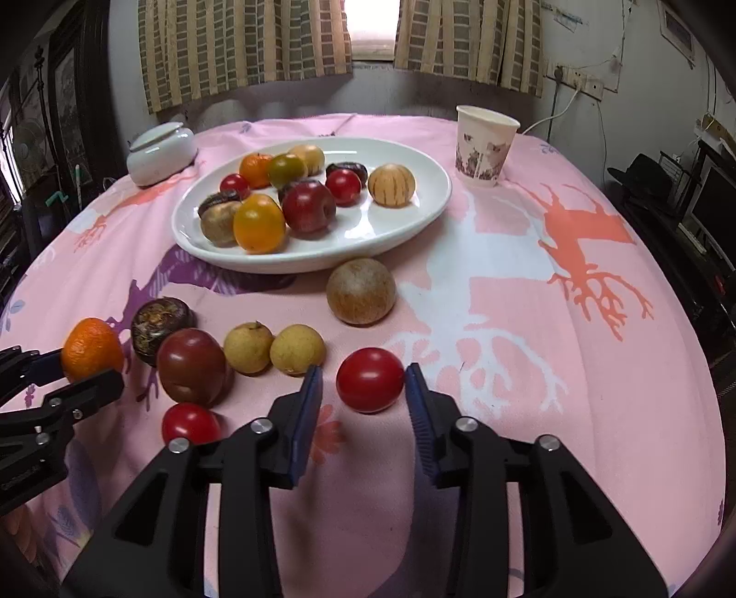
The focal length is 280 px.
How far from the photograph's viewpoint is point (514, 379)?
133 millimetres

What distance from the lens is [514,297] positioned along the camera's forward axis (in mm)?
169

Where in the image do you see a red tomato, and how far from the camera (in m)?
(370, 380), 0.116 m

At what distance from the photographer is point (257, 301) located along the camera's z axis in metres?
0.176

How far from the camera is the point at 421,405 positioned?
0.304 feet

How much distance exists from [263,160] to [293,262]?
0.181 metres

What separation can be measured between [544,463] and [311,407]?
8.0cm

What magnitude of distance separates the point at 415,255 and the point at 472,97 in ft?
2.994

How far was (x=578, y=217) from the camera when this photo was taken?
0.228 metres

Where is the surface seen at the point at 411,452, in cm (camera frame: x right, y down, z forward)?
(2.2, 6.9, 11.5)

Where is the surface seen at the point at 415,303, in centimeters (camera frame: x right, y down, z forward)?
(3.1, 0.2, 17.2)

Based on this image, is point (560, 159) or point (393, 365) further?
point (560, 159)

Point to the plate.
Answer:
(414,221)

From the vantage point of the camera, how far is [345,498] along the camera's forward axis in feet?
0.332

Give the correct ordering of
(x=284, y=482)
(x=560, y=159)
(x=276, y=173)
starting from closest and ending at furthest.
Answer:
(x=284, y=482) → (x=276, y=173) → (x=560, y=159)

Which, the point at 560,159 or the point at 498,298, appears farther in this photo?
the point at 560,159

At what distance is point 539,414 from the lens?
0.118 meters

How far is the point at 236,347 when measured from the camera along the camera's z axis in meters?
0.130

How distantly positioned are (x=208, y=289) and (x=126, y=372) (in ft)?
0.286
